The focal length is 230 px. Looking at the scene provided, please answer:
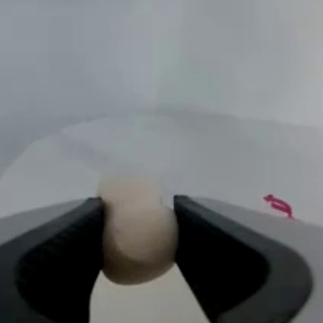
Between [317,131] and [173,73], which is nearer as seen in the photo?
[173,73]

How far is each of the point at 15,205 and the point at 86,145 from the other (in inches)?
6.77

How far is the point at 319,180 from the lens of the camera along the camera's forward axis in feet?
1.410

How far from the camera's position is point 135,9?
1.644 ft

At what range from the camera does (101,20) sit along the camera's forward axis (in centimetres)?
50.8

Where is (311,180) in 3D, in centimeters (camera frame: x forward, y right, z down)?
(42.6, 28.9, 5.0)

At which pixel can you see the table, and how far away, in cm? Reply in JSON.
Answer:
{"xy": [212, 154], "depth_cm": 45.7}

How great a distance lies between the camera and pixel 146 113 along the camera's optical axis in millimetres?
651

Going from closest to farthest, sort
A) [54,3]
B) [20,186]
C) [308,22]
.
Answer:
[20,186] < [54,3] < [308,22]

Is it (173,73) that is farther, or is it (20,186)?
(173,73)

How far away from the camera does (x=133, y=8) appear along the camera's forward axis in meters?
0.498

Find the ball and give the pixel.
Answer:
(138, 241)

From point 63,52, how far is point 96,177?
0.418 meters

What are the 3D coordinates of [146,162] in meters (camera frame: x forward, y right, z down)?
(0.397, -0.024, 0.002)

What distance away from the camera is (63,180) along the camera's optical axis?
31.5 centimetres

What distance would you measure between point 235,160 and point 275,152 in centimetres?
12.4

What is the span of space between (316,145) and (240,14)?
0.416 metres

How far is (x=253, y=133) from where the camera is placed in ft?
1.934

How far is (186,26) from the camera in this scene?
0.535m
